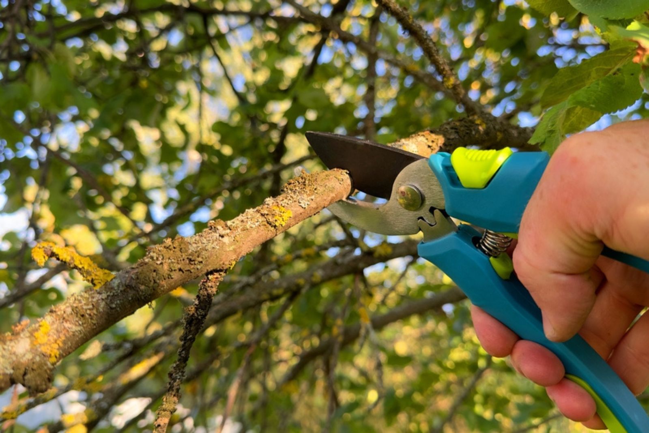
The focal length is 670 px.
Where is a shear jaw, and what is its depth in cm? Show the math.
Location: (402, 206)
Endpoints: (335, 215), (444, 202)
Span in the image = √((444 - 335)² + (215 - 202)²) = 110 px
Physical span ≈ 6.1 cm
Distance = focal length × physical span / span in the image = 670 × 6.1 / 110 = 37.2 cm
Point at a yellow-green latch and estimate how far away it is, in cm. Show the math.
Location: (478, 164)
Endpoints: (455, 170), (513, 152)
Span in the image = √((513 - 455)² + (170 - 152)²) = 61 px
Physical span ≈ 3.0 cm
Distance = focal length × physical span / span in the image = 670 × 3.0 / 61 = 33.0 cm
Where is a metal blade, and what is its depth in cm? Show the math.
Location: (363, 160)
Endpoints: (307, 139), (398, 174)
Span in the image = √((398 - 307)² + (174 - 139)²) = 97 px
Physical span ≈ 5.3 cm
Distance = focal length × physical span / span in the image = 670 × 5.3 / 97 = 36.6 cm
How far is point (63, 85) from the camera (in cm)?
55.0
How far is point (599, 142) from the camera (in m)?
0.27
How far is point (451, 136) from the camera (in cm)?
39.3
